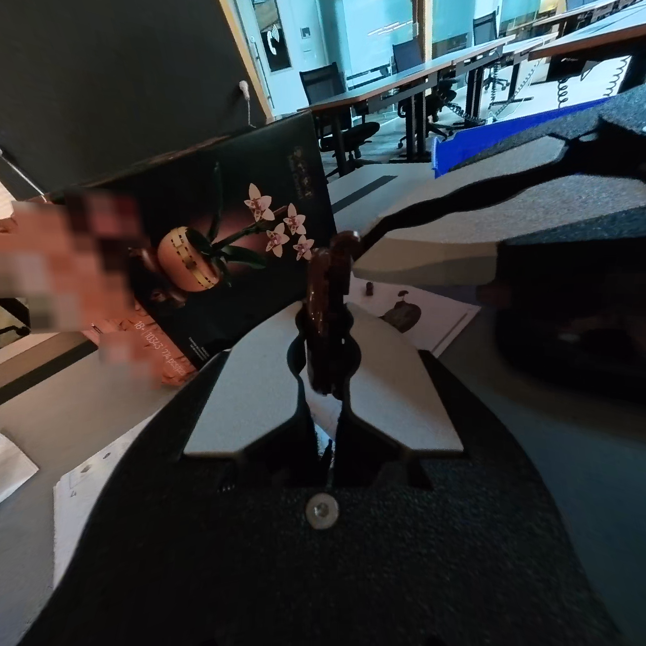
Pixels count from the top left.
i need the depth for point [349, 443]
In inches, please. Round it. Around 3 inches
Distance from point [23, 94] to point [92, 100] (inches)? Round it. Around 2 inches
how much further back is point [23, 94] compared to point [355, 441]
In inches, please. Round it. Around 7 inches
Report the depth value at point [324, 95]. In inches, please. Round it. Around 107 inches
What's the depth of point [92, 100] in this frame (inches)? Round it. Around 10 inches
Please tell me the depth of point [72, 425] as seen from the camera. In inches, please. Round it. Around 11 inches
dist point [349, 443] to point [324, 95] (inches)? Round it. Around 138 inches
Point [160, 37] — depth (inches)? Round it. Around 11 inches
